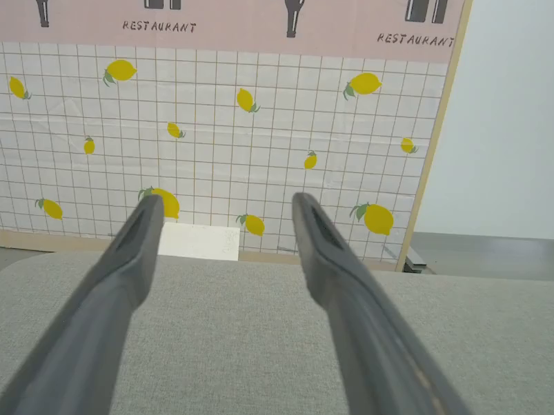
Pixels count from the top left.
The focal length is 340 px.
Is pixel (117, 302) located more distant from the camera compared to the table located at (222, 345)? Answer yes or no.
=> No
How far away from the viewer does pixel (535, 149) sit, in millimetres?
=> 1153 millimetres
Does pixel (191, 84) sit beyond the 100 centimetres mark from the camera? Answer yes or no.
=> No
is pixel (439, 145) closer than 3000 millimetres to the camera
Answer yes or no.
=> Yes
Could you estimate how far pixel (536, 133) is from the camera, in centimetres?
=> 113.0 centimetres
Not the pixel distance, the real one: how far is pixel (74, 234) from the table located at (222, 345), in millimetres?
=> 849 millimetres
